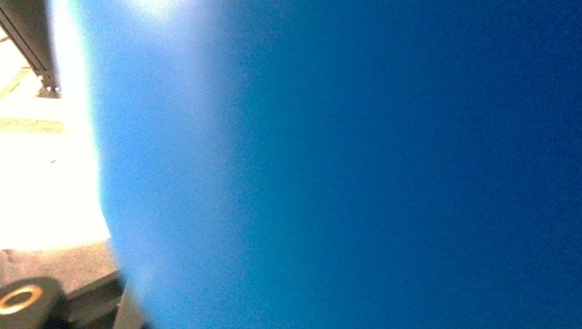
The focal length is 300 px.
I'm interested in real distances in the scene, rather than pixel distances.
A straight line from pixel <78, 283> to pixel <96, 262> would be 0.029 metres long.
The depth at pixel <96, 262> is 0.354 metres.
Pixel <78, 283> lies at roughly 0.331 metres from the camera.
